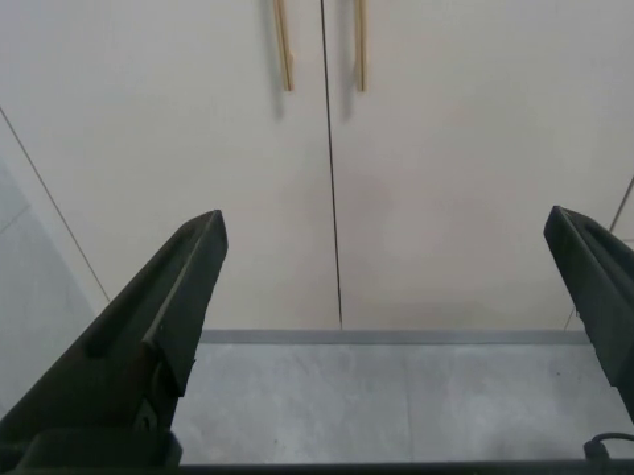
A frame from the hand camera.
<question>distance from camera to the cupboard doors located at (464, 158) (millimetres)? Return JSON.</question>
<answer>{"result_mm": 547}</answer>
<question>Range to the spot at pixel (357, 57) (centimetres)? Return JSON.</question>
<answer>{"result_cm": 45.7}</answer>
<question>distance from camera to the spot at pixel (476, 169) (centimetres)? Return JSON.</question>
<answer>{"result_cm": 55.5}</answer>
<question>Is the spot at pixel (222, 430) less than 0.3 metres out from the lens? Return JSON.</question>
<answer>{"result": false}</answer>
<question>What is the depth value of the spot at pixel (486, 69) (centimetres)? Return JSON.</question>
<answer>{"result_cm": 47.5}</answer>
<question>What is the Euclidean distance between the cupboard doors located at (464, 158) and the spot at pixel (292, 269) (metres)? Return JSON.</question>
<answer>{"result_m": 0.314}</answer>
